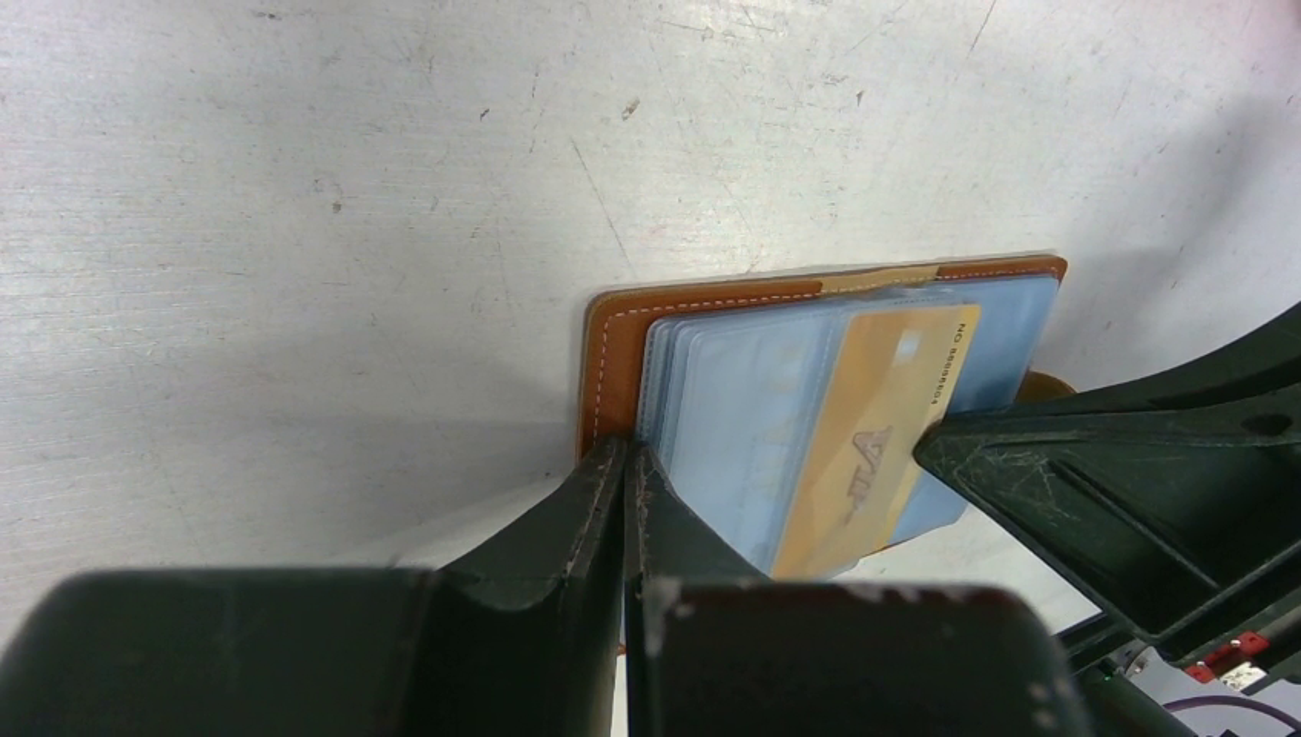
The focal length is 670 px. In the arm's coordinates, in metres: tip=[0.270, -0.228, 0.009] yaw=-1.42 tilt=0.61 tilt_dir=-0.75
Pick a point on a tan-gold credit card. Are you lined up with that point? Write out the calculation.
Tan-gold credit card: pixel (901, 356)
Going straight down, the gripper lands at: (613, 439)
Error right in the picture ≈ 0.078 m
Error up in the picture ≈ 0.007 m
Picture right, in the arm's axes = (cos(yaw), sin(yaw)) = (cos(-1.42), sin(-1.42)) = (0.150, -0.989)
Picture up, in the arm's axes = (-sin(yaw), cos(yaw)) = (0.989, 0.150)
Move = error right · picture right + error up · picture up = 0.078 · (0.150, -0.989) + 0.007 · (0.989, 0.150) = (0.019, -0.076) m
New position = tip + move = (0.270, -0.228) + (0.019, -0.076) = (0.289, -0.304) m
Length of the move = √(0.019² + (-0.076)²) = 0.078 m
Lined up (within 0.02 m)? 0.078 ≥ 0.02, so no
